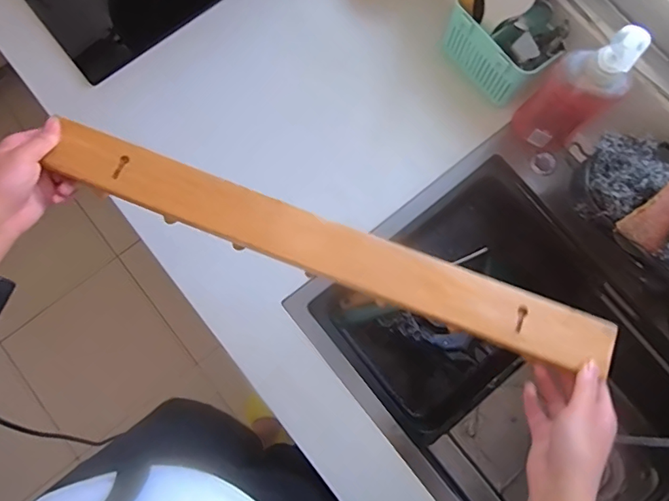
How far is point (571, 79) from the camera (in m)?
0.555
